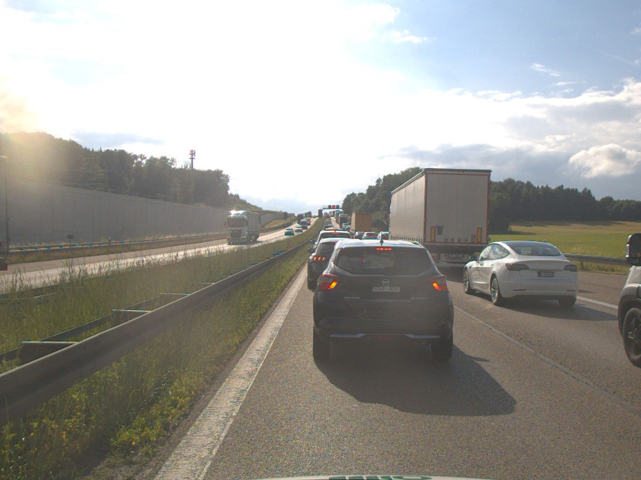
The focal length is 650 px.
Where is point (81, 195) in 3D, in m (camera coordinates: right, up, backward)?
(-23.92, 4.24, -65.85)

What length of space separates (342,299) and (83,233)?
63.8 m

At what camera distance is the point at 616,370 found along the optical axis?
7.45 metres

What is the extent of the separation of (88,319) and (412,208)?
23.2 metres

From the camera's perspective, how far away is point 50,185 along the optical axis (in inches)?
2303

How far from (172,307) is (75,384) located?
281 centimetres

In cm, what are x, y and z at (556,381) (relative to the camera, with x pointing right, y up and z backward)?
(253, -145, -686)

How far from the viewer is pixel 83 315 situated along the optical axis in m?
6.84

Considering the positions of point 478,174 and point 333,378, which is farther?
point 478,174

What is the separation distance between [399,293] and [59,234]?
58548 mm

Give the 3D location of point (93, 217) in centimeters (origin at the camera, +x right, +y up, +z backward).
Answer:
(-2387, 230, -6924)

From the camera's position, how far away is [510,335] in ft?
33.5

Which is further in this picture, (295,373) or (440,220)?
(440,220)

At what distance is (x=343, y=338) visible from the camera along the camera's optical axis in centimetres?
733

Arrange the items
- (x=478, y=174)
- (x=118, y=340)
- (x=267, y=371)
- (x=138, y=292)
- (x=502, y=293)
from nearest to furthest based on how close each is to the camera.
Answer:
(x=118, y=340) < (x=267, y=371) < (x=138, y=292) < (x=502, y=293) < (x=478, y=174)

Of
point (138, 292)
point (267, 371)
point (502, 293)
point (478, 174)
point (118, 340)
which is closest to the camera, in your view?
point (118, 340)

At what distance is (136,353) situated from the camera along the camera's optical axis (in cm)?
611

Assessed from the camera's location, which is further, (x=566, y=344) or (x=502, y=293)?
(x=502, y=293)

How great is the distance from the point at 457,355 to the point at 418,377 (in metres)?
0.84

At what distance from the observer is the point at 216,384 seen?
6.74 m

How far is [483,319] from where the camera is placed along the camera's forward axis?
11987mm

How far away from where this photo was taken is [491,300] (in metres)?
15.5

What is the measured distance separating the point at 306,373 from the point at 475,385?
1.87 m
